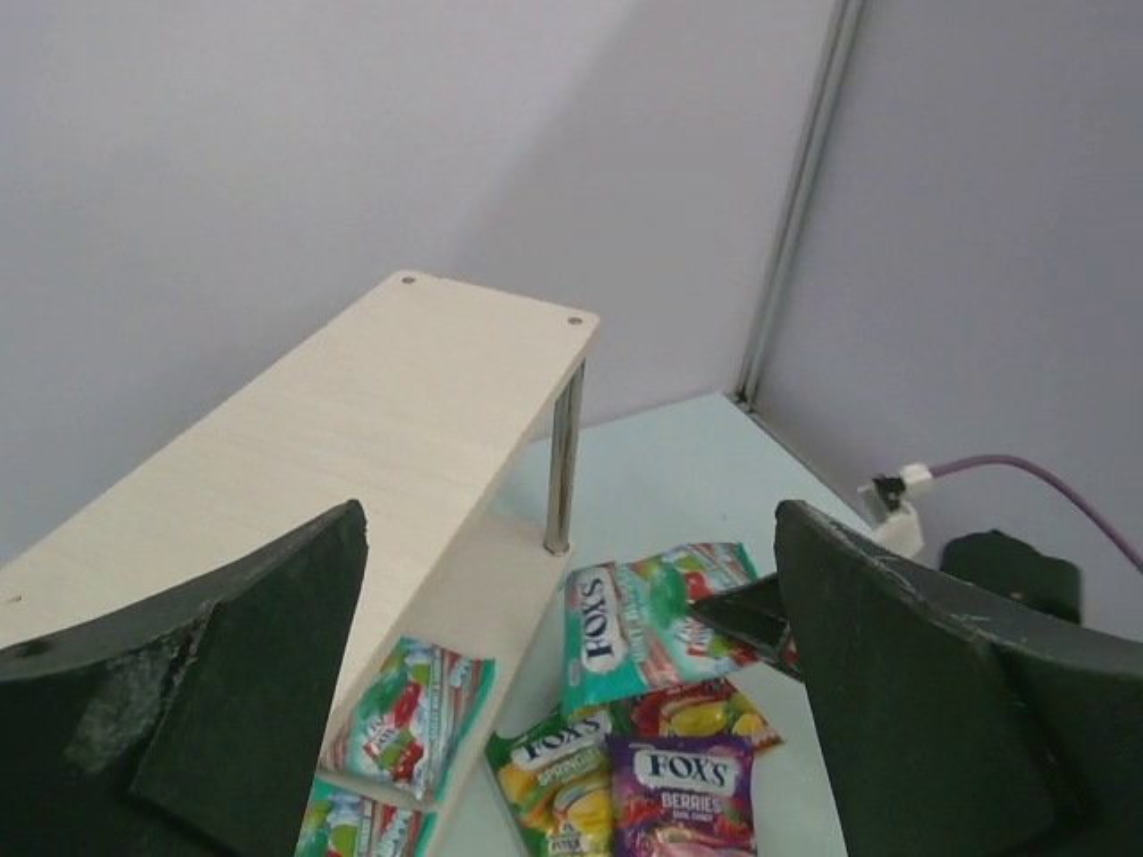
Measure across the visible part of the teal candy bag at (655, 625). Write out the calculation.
Real size: about 10.1 cm
Edges: (639, 561), (670, 684)
Size in the image = sqrt((670 - 639)^2 + (684 - 561)^2) = 127 px
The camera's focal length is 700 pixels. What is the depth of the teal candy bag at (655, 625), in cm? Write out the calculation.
Distance from the camera = focal length * real size / size in the image = 700 * 10.1 / 127 = 55.7 cm
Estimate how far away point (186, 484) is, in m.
0.406
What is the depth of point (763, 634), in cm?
48.3
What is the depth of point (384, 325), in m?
0.564
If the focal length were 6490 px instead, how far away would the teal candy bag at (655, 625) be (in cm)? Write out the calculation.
Distance from the camera = focal length * real size / size in the image = 6490 * 10.1 / 127 = 516.1 cm
